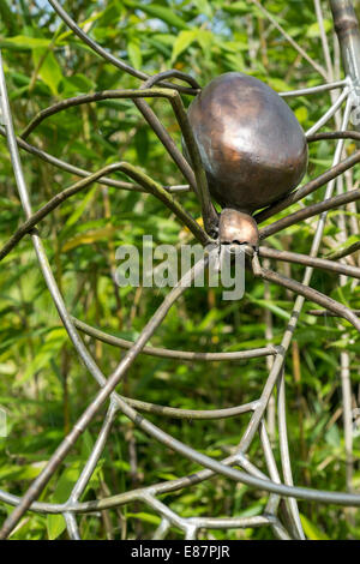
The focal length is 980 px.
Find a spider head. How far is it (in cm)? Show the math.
Position in the image: (238, 228)
Edges: (220, 217), (258, 241)
Span in the image = √((258 - 220)² + (241 - 217)²) = 45 px
True span ≈ 5.3 cm
Depth = focal length · true span / span in the image = 980 · 5.3 / 45 = 115.4 cm
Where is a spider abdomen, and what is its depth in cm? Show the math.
Position in the image: (247, 142)
Edges: (222, 75), (270, 203)
Span in the image = √((270 - 222)² + (203 - 75)²) = 137 px
True span ≈ 16.5 cm
Depth = focal length · true span / span in the image = 980 · 16.5 / 137 = 118.0 cm
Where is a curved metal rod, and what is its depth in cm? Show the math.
Position in the image: (175, 353)
Edges: (75, 324), (274, 353)
Span in the image = √((274 - 75)² + (353 - 324)²) = 201 px
True span ≈ 26.2 cm
Depth = focal length · true span / span in the image = 980 · 26.2 / 201 = 127.7 cm
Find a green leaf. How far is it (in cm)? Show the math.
Position in the image: (47, 67)
Edges: (37, 47), (57, 94)
Span in the image = √((57 - 37)² + (94 - 47)²) = 51 px
True span ≈ 10.4 cm
Depth = focal length · true span / span in the image = 980 · 10.4 / 51 = 199.8 cm
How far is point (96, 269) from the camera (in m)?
2.49
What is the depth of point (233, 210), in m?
1.19
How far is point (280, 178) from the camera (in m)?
1.18
